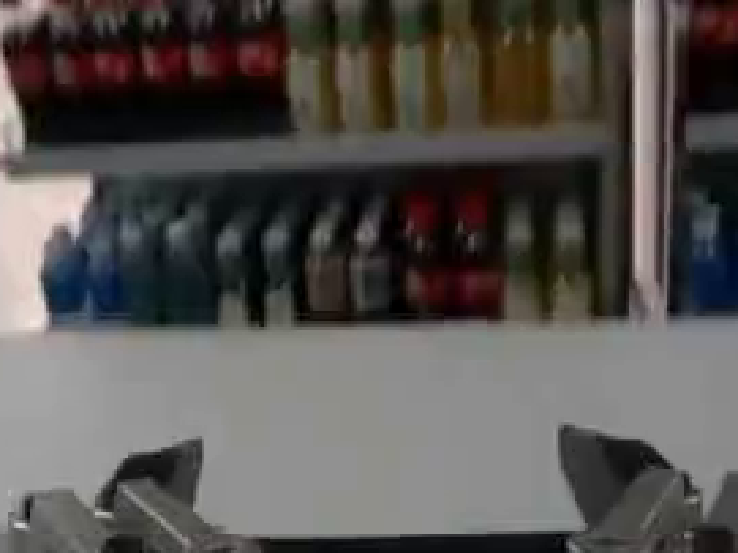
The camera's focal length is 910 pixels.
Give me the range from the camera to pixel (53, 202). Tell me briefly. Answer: Depth: 83.9 inches.
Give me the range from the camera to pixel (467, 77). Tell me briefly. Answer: Depth: 45.2 inches.
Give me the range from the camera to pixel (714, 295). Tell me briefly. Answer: Depth: 46.1 inches.
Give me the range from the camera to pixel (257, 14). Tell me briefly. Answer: Depth: 46.6 inches.
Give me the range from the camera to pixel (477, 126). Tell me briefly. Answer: Depth: 46.0 inches.
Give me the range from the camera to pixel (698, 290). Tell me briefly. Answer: Depth: 46.2 inches.
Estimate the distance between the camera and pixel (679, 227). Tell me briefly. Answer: Depth: 45.1 inches.
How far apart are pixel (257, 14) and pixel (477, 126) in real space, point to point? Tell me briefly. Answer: Looks like 12.8 inches.
